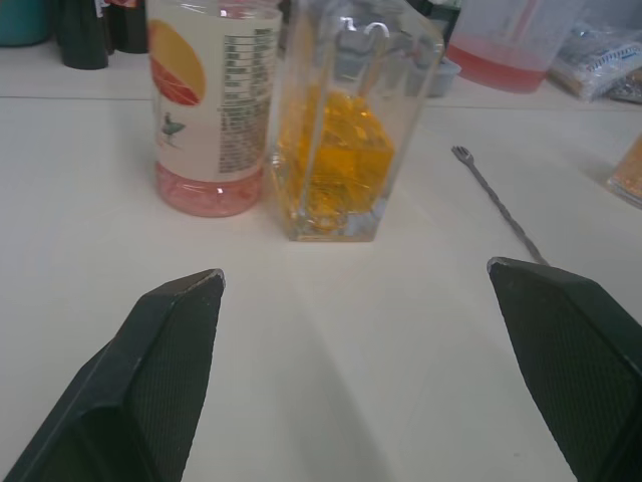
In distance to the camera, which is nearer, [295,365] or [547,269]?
[547,269]

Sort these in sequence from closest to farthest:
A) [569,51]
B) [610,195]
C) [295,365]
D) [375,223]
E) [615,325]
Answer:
[615,325]
[295,365]
[375,223]
[610,195]
[569,51]

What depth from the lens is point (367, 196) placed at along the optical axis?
215 mm

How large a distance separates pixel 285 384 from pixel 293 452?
0.026 metres

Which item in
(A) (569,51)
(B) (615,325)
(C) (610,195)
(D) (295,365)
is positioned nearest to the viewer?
(B) (615,325)

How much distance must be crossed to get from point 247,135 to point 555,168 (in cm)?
31.9

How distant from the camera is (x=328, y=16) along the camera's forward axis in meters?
0.171

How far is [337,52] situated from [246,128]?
5.8 centimetres

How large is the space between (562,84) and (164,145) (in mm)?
683

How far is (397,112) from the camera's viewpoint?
0.189 m

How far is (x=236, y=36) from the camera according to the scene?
0.554ft

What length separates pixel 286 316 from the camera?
177mm

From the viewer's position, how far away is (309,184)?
0.684 feet

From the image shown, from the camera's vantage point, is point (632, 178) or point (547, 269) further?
point (632, 178)

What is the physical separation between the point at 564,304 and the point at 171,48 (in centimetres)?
17.9

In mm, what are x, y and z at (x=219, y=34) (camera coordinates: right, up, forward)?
(-44, 87, 168)

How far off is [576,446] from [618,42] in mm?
766

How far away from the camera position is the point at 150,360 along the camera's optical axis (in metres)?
0.062

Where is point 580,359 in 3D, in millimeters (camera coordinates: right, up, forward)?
(45, -21, 68)

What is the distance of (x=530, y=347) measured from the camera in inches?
3.29

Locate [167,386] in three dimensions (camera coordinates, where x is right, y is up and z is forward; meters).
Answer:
(-0.026, -0.025, 0.066)

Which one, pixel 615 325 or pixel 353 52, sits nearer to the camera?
pixel 615 325

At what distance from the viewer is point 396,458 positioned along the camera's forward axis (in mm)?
136
